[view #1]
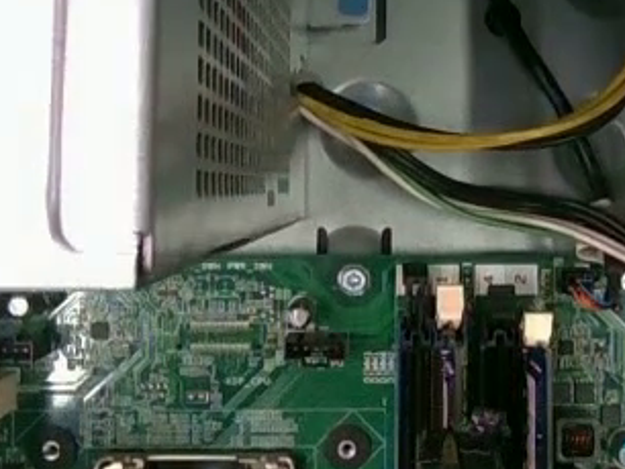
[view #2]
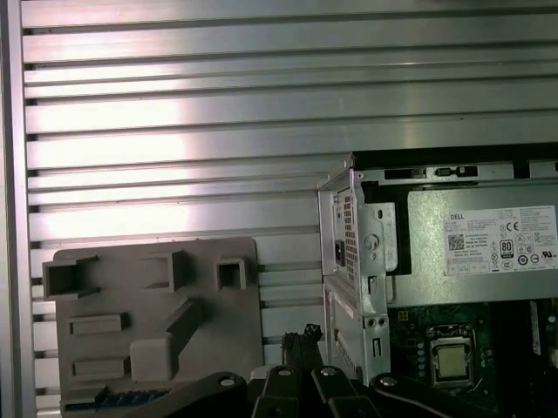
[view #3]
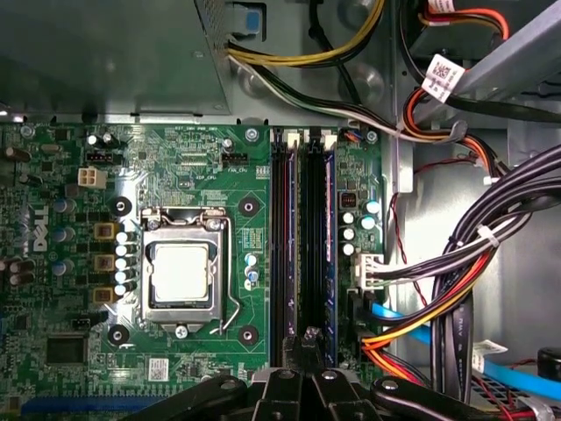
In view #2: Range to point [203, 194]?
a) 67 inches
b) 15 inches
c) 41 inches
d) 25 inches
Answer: b)
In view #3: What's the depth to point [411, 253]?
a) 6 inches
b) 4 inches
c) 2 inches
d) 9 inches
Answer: d)
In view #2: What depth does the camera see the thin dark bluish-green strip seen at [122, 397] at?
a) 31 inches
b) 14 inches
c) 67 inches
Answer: b)
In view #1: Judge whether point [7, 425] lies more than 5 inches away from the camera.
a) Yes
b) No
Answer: a)
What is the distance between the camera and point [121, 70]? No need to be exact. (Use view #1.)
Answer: 3 inches
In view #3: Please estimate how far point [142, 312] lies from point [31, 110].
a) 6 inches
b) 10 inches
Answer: a)
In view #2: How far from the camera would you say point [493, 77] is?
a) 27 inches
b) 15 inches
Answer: b)
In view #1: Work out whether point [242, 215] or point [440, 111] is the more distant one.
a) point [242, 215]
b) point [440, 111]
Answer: b)
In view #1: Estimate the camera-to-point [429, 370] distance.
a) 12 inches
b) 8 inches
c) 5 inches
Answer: b)
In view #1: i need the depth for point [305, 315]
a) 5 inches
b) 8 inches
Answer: b)
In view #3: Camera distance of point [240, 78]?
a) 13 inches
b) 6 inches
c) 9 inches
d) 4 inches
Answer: c)
